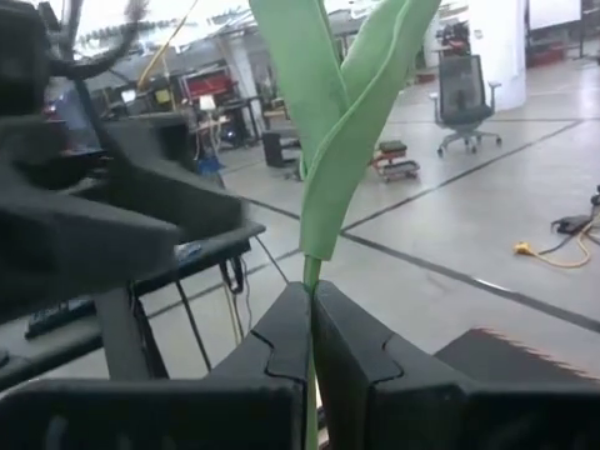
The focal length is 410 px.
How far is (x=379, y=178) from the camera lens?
14.492ft

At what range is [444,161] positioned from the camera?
444.2cm

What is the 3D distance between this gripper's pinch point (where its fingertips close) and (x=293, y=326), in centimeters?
3.2

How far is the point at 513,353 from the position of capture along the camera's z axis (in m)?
1.803

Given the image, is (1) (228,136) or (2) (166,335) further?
(1) (228,136)

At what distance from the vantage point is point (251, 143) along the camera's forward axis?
5460mm

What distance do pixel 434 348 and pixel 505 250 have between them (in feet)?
3.327

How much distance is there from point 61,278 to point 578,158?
4449 mm

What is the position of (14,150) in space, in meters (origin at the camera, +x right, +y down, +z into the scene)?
(-0.110, -0.029, 0.147)

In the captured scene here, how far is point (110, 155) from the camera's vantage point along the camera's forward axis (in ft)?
0.526

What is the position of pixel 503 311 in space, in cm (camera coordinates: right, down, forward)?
(101.1, 43.5, 209.8)

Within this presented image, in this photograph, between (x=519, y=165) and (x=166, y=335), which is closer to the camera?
(x=166, y=335)

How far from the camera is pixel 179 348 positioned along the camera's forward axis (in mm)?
2292

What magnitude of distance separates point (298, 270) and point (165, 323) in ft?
3.228

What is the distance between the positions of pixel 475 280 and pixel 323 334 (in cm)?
251.9

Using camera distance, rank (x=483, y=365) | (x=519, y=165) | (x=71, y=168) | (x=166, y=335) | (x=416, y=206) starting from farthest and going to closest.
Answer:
(x=519, y=165)
(x=416, y=206)
(x=166, y=335)
(x=483, y=365)
(x=71, y=168)

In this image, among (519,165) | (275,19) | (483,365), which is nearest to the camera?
(275,19)

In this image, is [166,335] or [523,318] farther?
[166,335]

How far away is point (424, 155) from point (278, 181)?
174.7 centimetres

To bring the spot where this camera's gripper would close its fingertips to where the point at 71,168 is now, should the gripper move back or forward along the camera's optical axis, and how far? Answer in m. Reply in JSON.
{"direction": "forward", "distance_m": 0.055}

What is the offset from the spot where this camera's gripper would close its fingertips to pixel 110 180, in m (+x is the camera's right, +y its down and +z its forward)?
(-0.082, -0.038, 0.055)

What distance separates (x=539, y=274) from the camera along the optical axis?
2.323 m

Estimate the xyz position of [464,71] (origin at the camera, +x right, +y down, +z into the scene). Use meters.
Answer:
(1.796, -1.683, 4.592)

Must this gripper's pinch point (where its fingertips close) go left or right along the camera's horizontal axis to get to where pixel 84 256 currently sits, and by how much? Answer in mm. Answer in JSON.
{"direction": "left", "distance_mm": 63}

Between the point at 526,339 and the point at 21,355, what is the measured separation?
6.379 ft

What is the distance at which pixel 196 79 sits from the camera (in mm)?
4965

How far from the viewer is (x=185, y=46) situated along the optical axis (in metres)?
4.812
